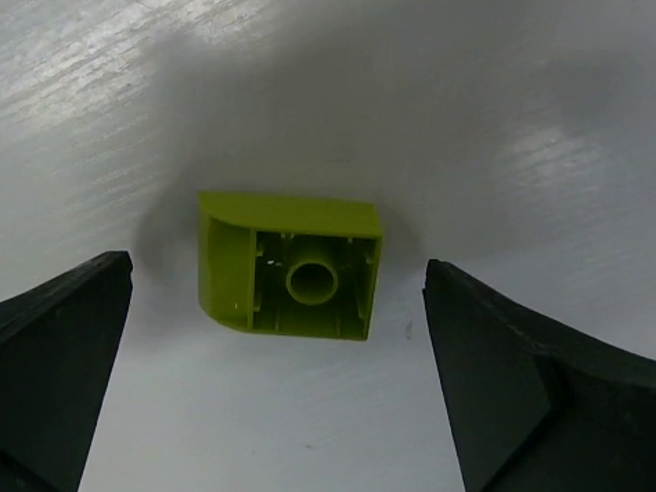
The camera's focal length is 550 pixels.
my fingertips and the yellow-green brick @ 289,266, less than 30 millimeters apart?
Yes

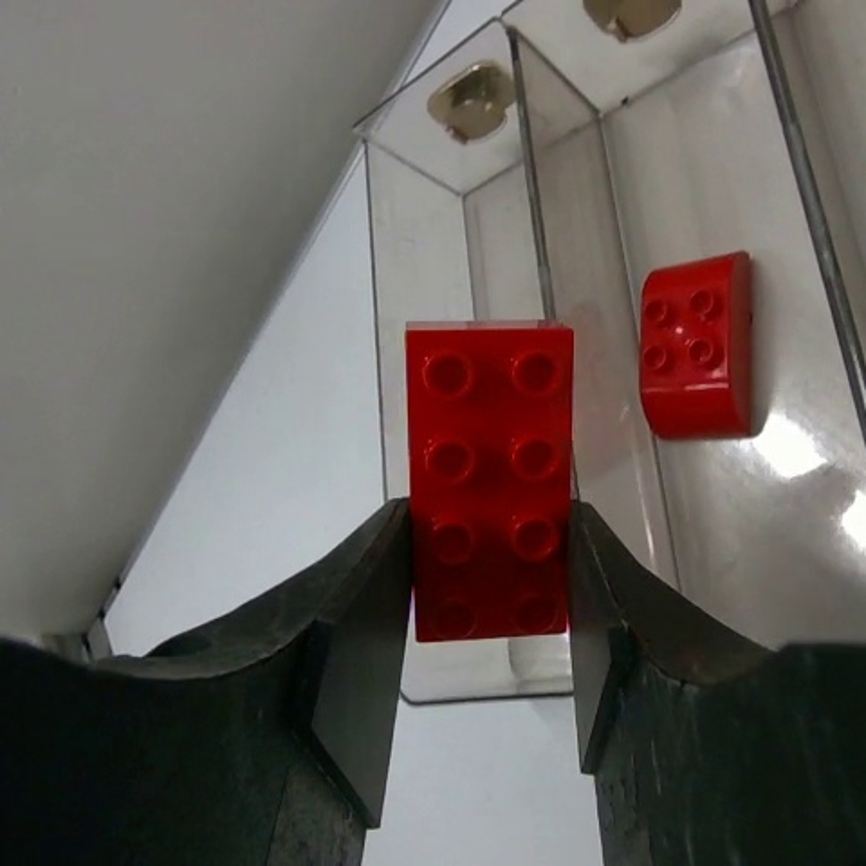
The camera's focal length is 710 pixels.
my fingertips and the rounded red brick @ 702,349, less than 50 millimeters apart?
No

